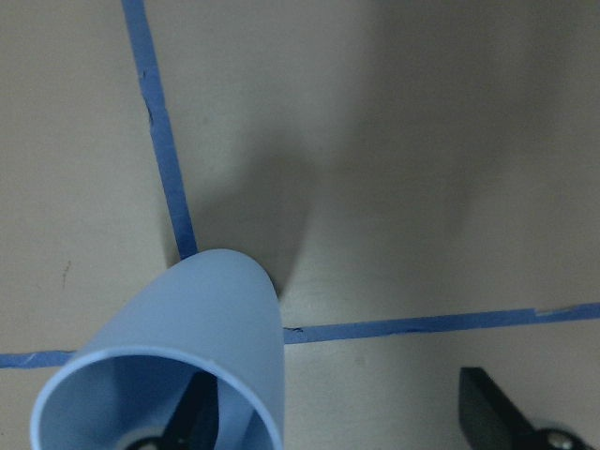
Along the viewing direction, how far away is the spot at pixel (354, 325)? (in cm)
26.2 centimeters
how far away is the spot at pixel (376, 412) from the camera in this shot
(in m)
0.287 meters
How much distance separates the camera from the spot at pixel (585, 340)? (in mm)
262 millimeters
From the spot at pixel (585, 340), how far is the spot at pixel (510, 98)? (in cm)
15.6 centimeters
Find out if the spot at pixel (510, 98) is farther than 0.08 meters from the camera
Yes
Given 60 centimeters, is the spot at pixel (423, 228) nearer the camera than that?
Yes
